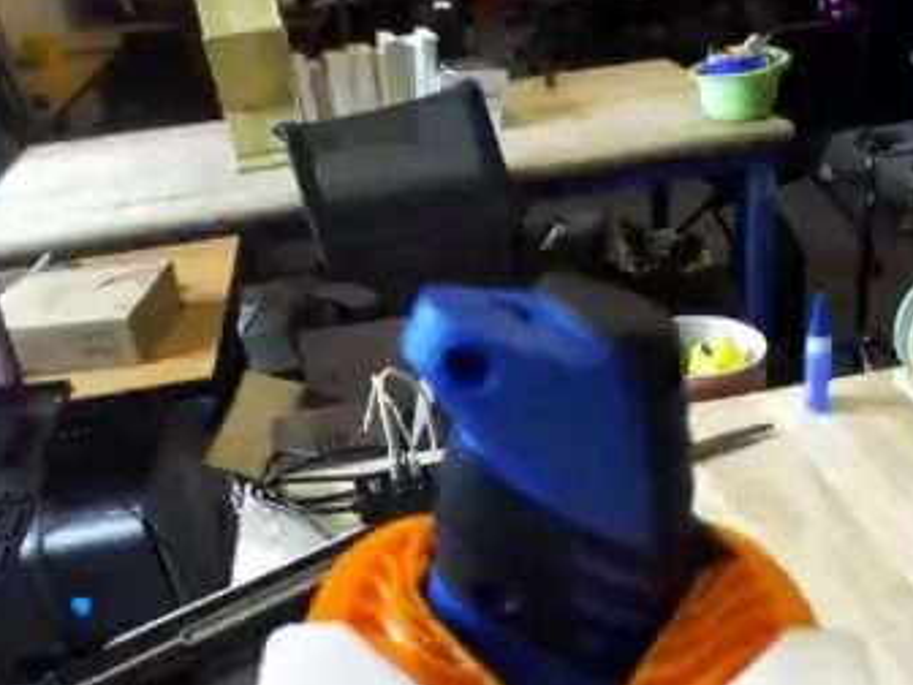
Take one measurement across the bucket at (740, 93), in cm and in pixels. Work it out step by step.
Actual size: about 15.9 cm
Edges: (701, 97), (778, 81)
Size in pixels = sqrt((778 - 701)^2 + (97 - 81)^2) = 79 px
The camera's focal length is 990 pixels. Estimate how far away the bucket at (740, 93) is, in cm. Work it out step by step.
Distance from the camera = focal length * actual size / size in pixels = 990 * 15.9 / 79 = 199.3 cm
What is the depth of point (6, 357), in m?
1.044
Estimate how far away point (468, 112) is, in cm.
181.7
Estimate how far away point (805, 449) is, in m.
0.813
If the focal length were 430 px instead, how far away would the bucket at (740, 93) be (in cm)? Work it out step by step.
Distance from the camera = focal length * actual size / size in pixels = 430 * 15.9 / 79 = 86.5 cm
